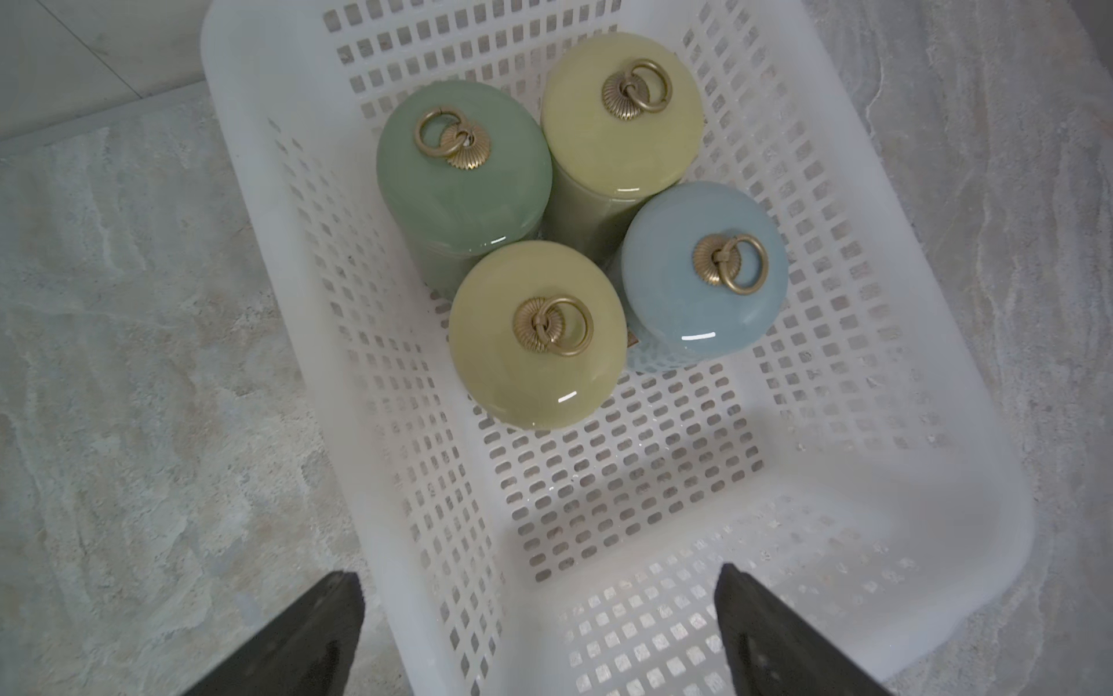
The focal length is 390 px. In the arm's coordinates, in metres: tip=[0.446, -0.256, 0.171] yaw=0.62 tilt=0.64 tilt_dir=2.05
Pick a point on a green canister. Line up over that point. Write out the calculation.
Green canister: pixel (463, 174)
Where the gripper would land: (517, 492)
Gap right in the image ≈ -0.029 m
Gap up in the image ≈ 0.138 m
Image right, in the arm's axes = (cos(yaw), sin(yaw)) = (cos(0.62), sin(0.62)) = (0.814, 0.581)
Image up, in the arm's axes = (-sin(yaw), cos(yaw)) = (-0.581, 0.814)
Move = gap right × image right + gap up × image up = -0.029 × (0.814, 0.581) + 0.138 × (-0.581, 0.814) = (-0.104, 0.095) m
Goal = tip + move = (0.446, -0.256) + (-0.104, 0.095) = (0.342, -0.161) m
Length of the move = √((-0.104)² + 0.095²) = 0.141 m
Lined up to begin with (within 0.02 m)? 0.141 ≥ 0.02, so no
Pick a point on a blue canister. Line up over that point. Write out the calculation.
Blue canister: pixel (704, 270)
Where the gripper would land: (517, 492)
Gap right in the image ≈ 0.077 m
Gap up in the image ≈ 0.100 m
Image right, in the arm's axes = (cos(yaw), sin(yaw)) = (cos(0.62), sin(0.62)) = (0.814, 0.581)
Image up, in the arm's axes = (-sin(yaw), cos(yaw)) = (-0.581, 0.814)
Move = gap right × image right + gap up × image up = 0.077 × (0.814, 0.581) + 0.100 × (-0.581, 0.814) = (0.005, 0.126) m
Goal = tip + move = (0.446, -0.256) + (0.005, 0.126) = (0.451, -0.130) m
Length of the move = √(0.005² + 0.126²) = 0.126 m
Lined up to begin with (within 0.02 m)? 0.126 ≥ 0.02, so no
